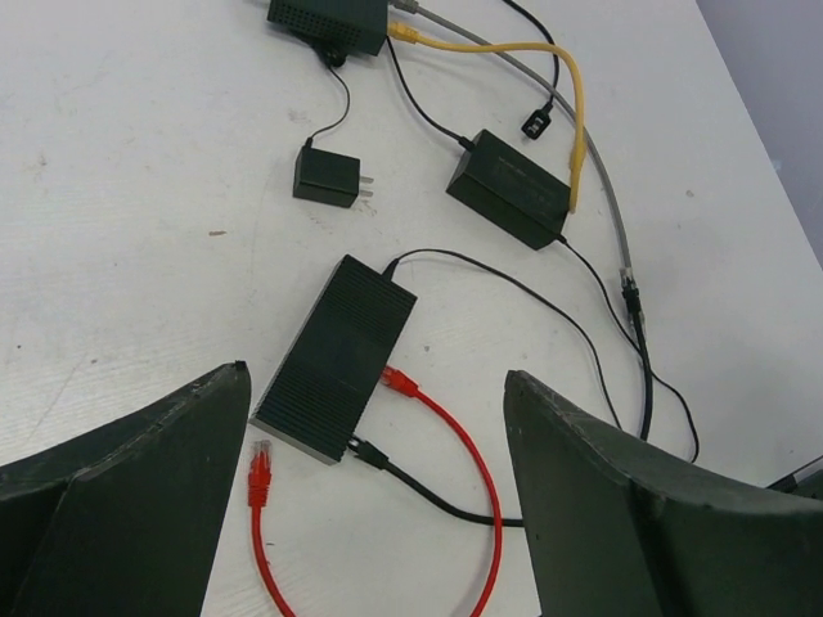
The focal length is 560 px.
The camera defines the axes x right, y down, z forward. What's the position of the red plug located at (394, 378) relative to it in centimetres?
(0.1, 4.7, 41.8)
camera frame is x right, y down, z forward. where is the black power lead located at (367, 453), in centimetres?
(-1.8, 9.7, 39.5)
